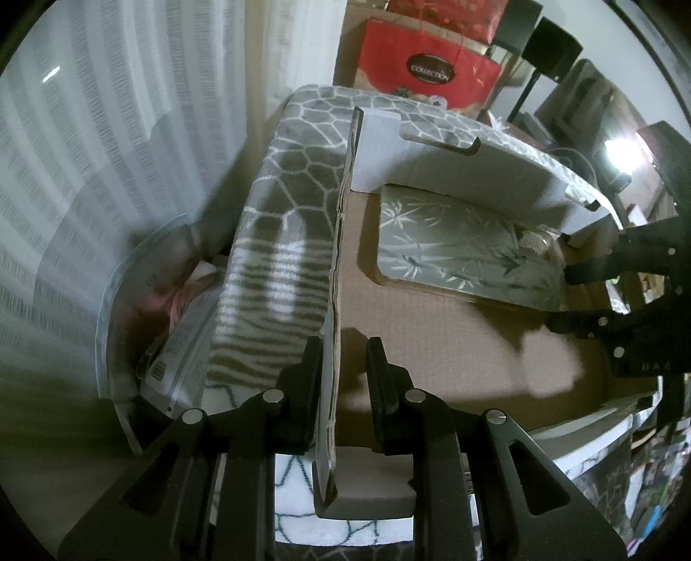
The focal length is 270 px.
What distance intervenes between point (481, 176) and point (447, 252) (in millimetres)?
64

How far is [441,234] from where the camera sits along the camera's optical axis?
16.4 centimetres

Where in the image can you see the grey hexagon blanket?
(298, 173)

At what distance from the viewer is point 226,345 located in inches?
4.72

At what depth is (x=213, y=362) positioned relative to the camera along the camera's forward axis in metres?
0.115

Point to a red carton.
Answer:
(432, 65)

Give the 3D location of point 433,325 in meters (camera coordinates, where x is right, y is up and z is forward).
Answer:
(0.046, -0.033, 0.138)

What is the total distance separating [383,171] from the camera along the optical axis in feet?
0.566

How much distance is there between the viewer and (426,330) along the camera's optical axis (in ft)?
0.446

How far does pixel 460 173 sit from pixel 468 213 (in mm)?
32

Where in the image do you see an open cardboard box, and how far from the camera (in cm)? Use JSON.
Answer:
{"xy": [432, 328], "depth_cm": 13.7}

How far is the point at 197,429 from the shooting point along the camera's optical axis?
0.049 m

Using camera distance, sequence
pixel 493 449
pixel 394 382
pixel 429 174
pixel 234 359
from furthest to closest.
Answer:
pixel 429 174, pixel 234 359, pixel 394 382, pixel 493 449

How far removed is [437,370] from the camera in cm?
12.6

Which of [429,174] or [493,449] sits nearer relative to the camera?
[493,449]

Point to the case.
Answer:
(458,242)

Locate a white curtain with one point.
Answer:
(108, 151)

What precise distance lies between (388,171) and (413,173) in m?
0.018

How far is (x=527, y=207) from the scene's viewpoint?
7.00 inches

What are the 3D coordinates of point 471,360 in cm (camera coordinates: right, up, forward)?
(6.9, -5.4, 13.1)

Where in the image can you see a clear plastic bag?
[173, 302]

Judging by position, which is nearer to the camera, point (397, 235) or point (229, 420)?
point (229, 420)

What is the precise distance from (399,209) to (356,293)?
0.066m
